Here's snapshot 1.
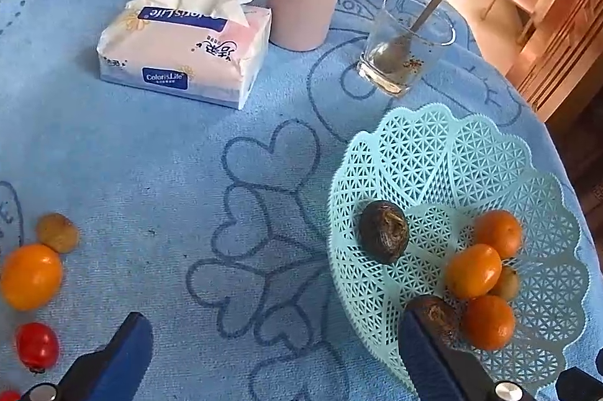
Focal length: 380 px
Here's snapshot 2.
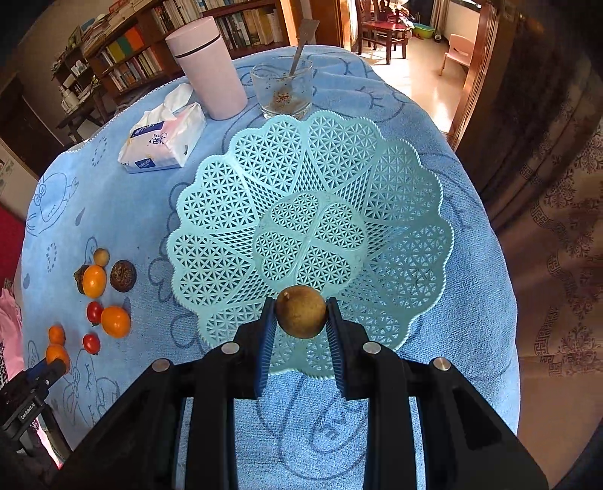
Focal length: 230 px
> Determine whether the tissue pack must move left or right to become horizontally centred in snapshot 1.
right
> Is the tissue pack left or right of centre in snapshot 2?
left
